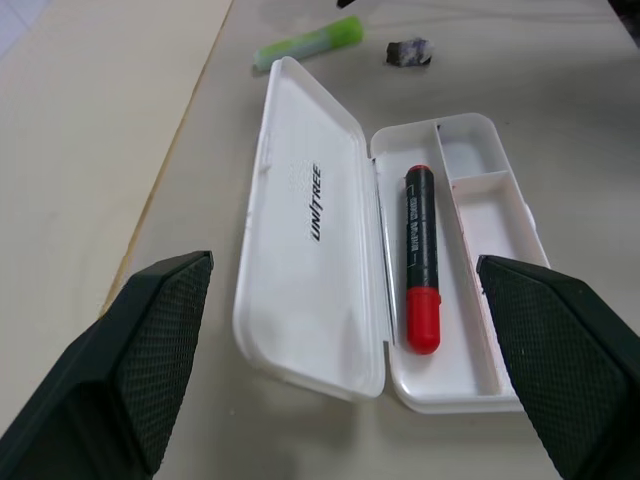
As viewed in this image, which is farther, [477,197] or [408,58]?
[408,58]

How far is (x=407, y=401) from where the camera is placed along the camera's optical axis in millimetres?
181

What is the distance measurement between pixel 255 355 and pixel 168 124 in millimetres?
321

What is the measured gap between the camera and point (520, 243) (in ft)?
0.694

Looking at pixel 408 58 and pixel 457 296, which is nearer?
pixel 457 296

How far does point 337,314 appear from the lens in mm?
178

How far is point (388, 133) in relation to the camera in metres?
0.285

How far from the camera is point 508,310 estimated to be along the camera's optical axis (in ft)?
0.292

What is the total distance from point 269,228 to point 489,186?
147mm

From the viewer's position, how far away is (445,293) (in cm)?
21.0

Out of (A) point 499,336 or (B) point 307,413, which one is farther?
(B) point 307,413

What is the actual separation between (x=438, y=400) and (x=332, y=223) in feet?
0.324

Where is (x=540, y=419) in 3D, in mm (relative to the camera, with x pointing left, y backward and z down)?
(-43, -75, 34)

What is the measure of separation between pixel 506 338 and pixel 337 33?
371 mm

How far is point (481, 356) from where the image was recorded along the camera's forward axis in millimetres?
185

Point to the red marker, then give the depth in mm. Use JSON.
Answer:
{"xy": [422, 259], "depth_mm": 214}

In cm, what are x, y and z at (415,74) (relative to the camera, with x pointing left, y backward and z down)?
(-8.1, -33.4, -14.2)

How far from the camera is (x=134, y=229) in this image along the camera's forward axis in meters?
0.317
